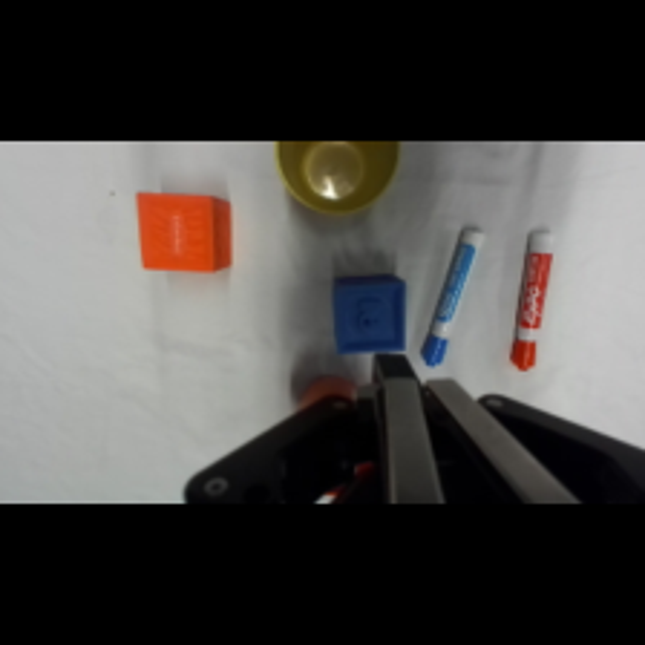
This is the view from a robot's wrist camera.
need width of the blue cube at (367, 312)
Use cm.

approximately 5.5 centimetres

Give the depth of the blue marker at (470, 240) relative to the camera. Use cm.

approximately 30.4 centimetres

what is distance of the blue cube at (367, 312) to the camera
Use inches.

approximately 11.1 inches

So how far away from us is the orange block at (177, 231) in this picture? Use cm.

approximately 26.5 centimetres

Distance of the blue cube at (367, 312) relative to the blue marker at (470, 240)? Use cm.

approximately 11.5 centimetres

